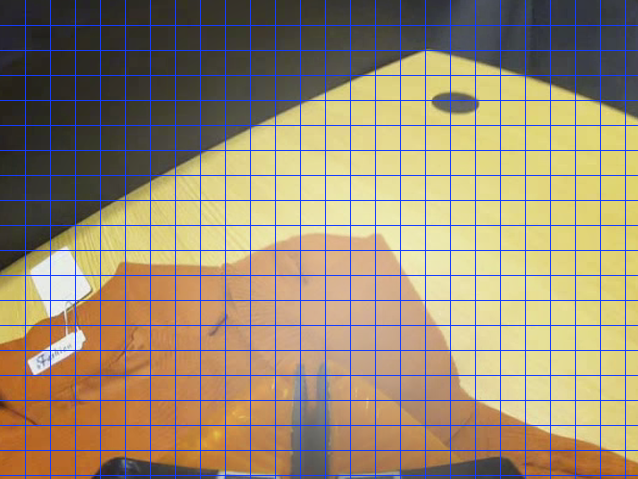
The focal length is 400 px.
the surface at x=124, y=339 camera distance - 221 millimetres
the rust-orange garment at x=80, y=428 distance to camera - 172 millimetres
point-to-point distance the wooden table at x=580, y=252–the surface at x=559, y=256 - 18 millimetres
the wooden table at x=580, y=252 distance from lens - 226 millimetres
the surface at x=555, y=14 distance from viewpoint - 522 millimetres
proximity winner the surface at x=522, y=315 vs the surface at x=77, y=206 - The surface at x=522, y=315
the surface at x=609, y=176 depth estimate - 275 millimetres
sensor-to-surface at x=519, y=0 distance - 492 millimetres
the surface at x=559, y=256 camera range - 227 millimetres
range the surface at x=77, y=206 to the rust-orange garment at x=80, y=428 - 223 millimetres
